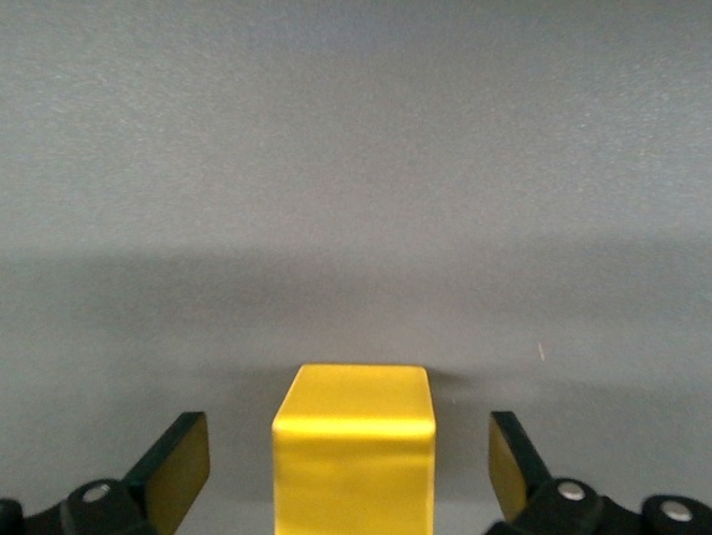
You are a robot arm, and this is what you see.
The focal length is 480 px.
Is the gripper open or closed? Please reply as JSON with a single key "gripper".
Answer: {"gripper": "open"}
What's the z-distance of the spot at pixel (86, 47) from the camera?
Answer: About 175 millimeters.
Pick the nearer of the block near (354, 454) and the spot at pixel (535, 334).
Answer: The block near (354, 454).
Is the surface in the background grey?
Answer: Yes, the background surface is grey.
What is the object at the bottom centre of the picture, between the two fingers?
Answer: A yellow block
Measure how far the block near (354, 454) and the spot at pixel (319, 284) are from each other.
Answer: About 65 millimeters.
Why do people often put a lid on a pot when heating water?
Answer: A lid keeps heat and steam in, so the water boils sooner.
